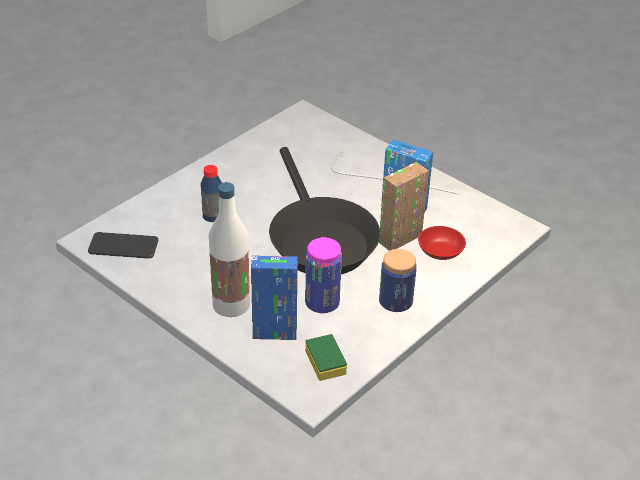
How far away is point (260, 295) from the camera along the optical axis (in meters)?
2.034

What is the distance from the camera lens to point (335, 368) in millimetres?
2020

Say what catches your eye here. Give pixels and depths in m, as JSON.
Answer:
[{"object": "bowl", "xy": [441, 242], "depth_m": 2.343}]

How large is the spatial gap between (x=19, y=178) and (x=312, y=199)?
4.886ft

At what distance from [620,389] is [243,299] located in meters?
1.230

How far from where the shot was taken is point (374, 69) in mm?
4084

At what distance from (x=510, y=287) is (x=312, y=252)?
4.023 feet

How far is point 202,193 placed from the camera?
2.345 meters

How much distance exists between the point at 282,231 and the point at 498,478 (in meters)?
0.846

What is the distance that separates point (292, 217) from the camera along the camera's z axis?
7.780ft

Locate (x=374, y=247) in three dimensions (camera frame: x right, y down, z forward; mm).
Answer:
(115, 16, 2262)

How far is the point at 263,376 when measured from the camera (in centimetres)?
203.6

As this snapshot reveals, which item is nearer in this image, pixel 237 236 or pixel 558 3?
pixel 237 236

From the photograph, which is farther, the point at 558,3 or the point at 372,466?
the point at 558,3

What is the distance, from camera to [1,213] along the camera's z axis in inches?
132.73

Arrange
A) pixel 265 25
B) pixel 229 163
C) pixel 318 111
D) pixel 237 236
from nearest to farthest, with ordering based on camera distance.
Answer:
1. pixel 237 236
2. pixel 229 163
3. pixel 318 111
4. pixel 265 25

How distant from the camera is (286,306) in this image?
2051mm

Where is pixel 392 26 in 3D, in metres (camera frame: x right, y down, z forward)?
(0.294, -0.866, 4.342)
